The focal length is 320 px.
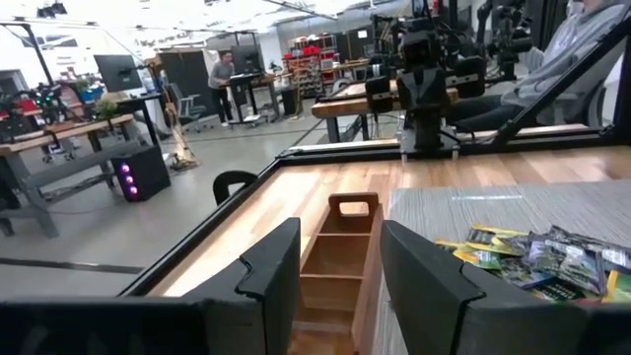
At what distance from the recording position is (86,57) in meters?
4.598

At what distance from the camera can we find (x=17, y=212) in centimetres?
302.2

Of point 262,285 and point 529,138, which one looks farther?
point 529,138

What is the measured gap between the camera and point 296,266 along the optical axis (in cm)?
9.3

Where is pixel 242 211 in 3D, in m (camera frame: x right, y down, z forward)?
(-0.147, 0.061, 0.620)

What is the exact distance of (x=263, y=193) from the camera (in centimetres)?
68.7

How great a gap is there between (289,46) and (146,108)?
2.709 m

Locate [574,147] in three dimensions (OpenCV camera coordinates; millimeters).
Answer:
(527, -67, 648)

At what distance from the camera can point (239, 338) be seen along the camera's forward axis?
4.3 cm

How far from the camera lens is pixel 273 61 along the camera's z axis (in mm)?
5854

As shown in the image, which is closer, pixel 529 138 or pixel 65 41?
pixel 529 138

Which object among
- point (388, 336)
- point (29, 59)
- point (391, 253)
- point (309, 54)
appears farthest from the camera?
point (309, 54)

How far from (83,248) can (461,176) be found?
3027 mm

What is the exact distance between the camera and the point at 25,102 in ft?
10.309

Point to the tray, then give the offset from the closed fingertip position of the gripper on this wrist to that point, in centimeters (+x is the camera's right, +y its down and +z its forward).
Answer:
[339,257], offset (1.6, 7.6, 28.2)

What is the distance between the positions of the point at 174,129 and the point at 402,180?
4.830 meters

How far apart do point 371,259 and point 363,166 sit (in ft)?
1.450

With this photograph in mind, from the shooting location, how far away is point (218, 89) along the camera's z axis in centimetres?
562.9
